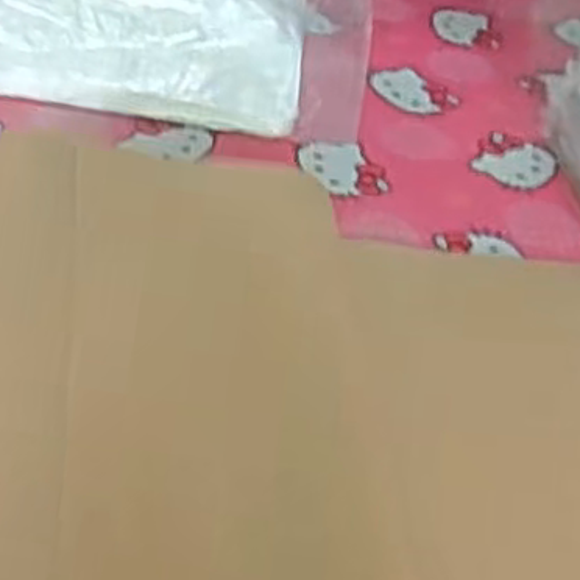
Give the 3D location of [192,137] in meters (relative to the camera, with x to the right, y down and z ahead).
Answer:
(-0.087, -0.134, 0.887)

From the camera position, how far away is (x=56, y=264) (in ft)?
2.004

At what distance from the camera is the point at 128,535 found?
19.44 inches

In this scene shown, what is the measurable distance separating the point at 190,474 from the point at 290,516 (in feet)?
0.188

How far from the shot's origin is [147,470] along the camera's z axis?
1.731 feet

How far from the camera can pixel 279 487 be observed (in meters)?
0.542

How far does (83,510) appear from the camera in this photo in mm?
498

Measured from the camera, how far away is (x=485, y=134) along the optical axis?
0.985 m

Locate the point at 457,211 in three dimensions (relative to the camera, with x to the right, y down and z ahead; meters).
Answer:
(0.140, -0.066, 0.884)

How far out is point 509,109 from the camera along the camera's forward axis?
1.023m

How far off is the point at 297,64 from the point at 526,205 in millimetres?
260

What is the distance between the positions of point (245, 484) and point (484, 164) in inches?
19.81

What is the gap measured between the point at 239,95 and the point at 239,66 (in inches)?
2.03

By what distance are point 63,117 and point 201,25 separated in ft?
0.731

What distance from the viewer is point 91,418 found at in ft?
1.770

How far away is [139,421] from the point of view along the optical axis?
1.788ft

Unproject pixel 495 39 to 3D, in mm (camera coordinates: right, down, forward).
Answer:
(217, -270, 1135)

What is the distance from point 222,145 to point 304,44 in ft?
0.643
